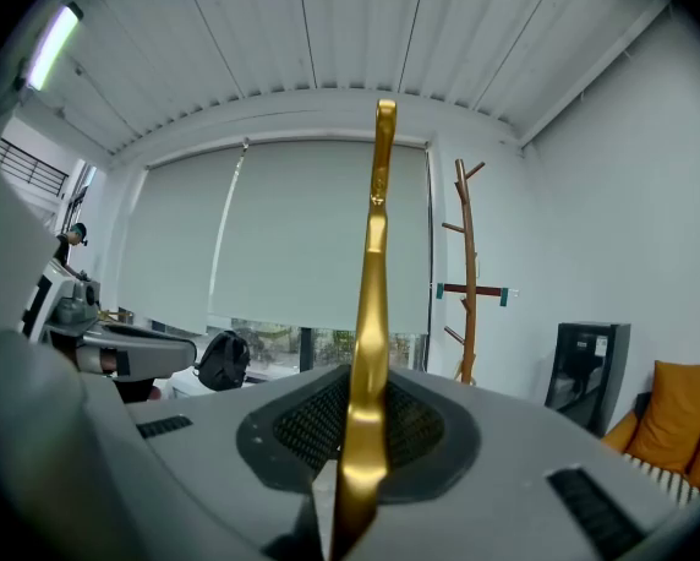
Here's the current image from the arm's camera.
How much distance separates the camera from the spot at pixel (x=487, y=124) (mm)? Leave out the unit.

1122

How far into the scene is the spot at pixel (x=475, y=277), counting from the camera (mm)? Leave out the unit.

546

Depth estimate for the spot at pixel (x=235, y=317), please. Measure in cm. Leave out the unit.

132.9

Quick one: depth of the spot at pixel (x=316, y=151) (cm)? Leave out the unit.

145.6

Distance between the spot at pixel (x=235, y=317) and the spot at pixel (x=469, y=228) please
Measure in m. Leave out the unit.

1.601

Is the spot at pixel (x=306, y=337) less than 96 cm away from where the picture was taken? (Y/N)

N

